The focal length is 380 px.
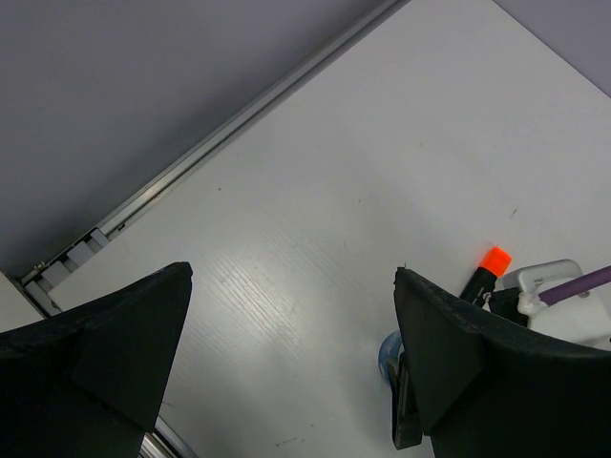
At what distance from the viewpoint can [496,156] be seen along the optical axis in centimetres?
47.7

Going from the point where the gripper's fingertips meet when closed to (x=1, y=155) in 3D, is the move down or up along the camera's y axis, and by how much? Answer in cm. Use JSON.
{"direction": "up", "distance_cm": 7.4}

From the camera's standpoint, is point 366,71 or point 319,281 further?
point 366,71

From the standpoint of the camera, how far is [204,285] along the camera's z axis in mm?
380

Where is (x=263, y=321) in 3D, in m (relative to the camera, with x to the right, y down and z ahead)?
(-0.043, 0.089, 0.378)

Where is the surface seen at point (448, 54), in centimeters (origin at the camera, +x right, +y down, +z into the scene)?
(19.7, -24.5, 51.3)

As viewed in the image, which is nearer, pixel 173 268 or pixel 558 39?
pixel 173 268

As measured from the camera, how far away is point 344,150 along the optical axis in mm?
447

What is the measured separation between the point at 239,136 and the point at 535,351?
40.8cm

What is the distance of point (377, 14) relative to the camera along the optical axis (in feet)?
1.722

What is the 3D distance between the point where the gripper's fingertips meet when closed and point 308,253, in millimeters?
256

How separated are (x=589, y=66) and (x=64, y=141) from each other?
67.4 centimetres

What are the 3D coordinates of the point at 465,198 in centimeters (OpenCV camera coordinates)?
(19.4, -4.1, 45.2)

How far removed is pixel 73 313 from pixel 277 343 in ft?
0.975

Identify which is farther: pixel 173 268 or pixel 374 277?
pixel 374 277

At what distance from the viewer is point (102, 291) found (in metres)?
0.364

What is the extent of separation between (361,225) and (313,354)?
0.149 m

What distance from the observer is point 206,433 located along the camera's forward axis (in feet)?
1.124

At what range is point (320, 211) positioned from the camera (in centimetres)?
42.0

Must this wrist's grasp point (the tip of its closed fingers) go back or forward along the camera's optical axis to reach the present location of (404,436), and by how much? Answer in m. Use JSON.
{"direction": "forward", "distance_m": 0.123}

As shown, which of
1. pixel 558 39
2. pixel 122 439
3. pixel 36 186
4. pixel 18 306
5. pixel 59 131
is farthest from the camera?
pixel 558 39

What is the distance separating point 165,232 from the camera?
1.278 ft

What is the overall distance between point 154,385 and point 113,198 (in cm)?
34.4

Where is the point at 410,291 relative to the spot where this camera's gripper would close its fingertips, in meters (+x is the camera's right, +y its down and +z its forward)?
(0.041, 0.003, -0.024)

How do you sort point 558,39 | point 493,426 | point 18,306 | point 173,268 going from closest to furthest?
point 493,426 < point 173,268 < point 18,306 < point 558,39

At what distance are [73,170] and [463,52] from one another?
0.508m

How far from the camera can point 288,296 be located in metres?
0.389
